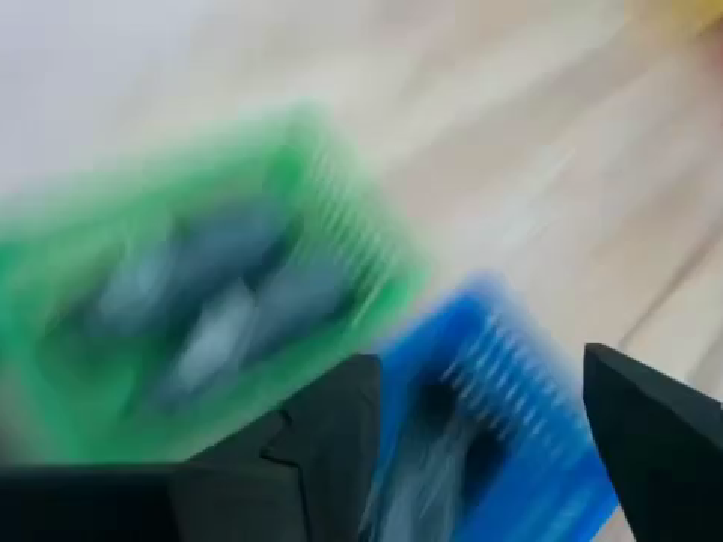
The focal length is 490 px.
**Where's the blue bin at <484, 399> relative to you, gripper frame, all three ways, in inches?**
0.5 right / 2.9 down / 3.6 forward

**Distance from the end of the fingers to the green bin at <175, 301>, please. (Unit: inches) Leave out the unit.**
7.0

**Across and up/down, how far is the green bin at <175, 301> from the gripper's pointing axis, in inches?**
5.2 left / 1.3 down

